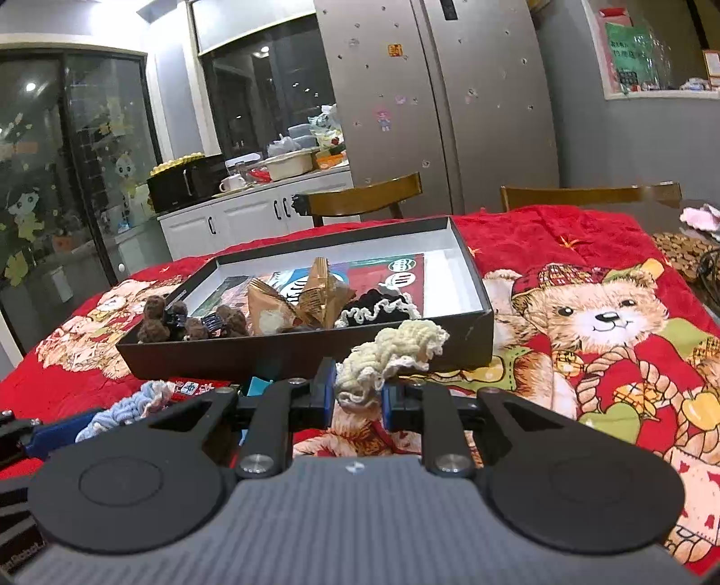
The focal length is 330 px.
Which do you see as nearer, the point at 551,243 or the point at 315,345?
the point at 315,345

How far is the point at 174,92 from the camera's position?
1967 mm

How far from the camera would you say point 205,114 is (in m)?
2.049

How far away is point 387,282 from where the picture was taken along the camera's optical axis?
336 millimetres

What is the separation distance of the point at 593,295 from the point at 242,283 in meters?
0.396

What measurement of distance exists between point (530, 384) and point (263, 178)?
2021 millimetres

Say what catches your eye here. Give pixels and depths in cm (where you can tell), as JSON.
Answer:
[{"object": "red bear blanket", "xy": [598, 287], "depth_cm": 24.5}, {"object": "cream scrunchie", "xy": [396, 348], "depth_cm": 12.4}, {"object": "black box", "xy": [315, 355]}]

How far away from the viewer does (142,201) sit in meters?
2.010

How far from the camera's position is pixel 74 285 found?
139.9 cm

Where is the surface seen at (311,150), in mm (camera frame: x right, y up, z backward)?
(-265, 810, -1871)

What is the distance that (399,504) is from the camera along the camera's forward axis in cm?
4.6

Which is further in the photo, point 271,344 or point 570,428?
point 271,344

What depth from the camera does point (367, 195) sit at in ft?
3.748

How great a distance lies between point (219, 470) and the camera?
5.2 centimetres

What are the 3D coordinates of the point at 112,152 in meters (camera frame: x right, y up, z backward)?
(-1.612, 0.888, -1.667)

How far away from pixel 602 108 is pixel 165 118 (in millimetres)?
2718

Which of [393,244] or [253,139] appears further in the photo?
[253,139]

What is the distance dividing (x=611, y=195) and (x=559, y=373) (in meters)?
0.671
